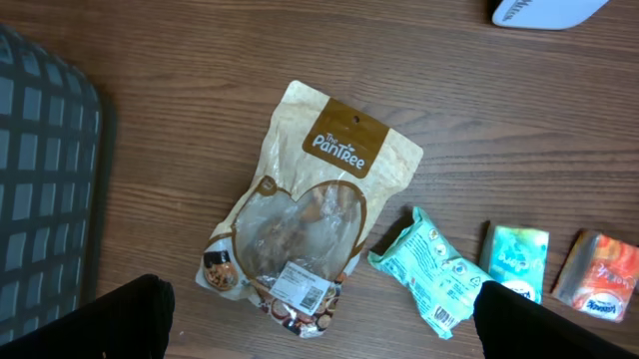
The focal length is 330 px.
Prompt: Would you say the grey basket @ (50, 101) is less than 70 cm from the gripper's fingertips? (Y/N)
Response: Y

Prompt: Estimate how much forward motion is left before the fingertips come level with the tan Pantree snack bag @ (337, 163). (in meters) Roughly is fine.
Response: About 0.21 m, forward only.

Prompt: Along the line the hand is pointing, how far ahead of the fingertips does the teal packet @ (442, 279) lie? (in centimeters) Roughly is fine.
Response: Approximately 17 cm.

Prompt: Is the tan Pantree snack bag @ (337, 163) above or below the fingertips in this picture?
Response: In the picture, the tan Pantree snack bag @ (337, 163) is above the fingertips.

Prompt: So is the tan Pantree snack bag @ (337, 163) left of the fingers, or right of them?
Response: Right.

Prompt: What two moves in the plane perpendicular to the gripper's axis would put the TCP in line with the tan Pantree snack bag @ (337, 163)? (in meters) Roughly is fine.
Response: It's 0.02 m to the right and 0.05 m down in the gripper's frame.

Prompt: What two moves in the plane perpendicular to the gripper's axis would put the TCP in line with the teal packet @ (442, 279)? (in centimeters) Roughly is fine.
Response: To line the gripper up with the teal packet @ (442, 279) in its own frame, it should move 12 cm to the right and 15 cm down.

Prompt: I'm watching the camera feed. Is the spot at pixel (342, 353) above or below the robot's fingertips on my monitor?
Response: In the picture, the spot at pixel (342, 353) is below the robot's fingertips.

